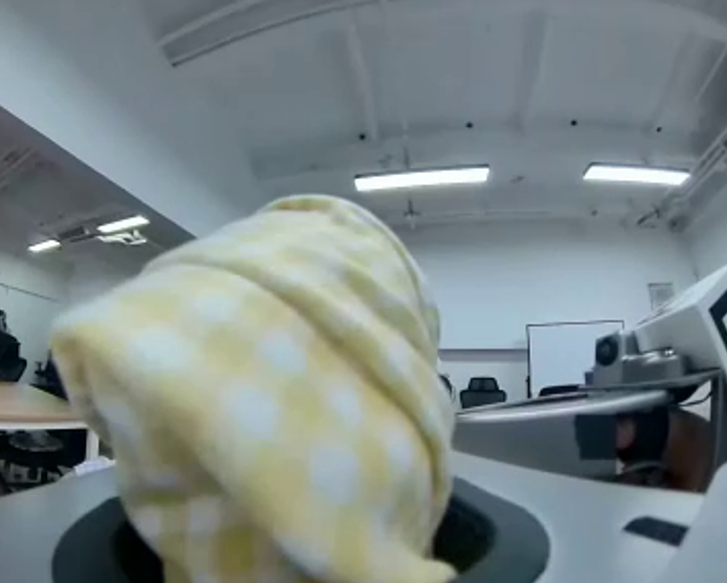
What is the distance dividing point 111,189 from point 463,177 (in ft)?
8.57

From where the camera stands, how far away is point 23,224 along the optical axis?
3.27 m

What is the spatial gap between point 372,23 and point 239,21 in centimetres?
89.5

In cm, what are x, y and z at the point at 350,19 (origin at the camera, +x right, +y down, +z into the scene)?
(-1.2, -178.0, 167.0)

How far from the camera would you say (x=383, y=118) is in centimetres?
261.8

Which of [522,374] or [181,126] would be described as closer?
[181,126]

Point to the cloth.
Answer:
(268, 442)

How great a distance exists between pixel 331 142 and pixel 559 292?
3.11m

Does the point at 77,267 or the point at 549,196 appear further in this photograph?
the point at 77,267

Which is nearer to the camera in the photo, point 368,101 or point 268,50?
point 268,50

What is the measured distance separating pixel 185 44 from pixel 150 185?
1107 mm

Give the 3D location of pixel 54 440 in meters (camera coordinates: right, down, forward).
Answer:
(-1.785, 0.897, 1.153)

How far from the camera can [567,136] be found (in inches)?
105.89

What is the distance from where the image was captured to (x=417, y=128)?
2.74 meters

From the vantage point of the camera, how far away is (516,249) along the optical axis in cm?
375.8

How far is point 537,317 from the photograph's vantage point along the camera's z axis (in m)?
3.54

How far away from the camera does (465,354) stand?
11.697 ft

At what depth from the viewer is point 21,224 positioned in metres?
3.24
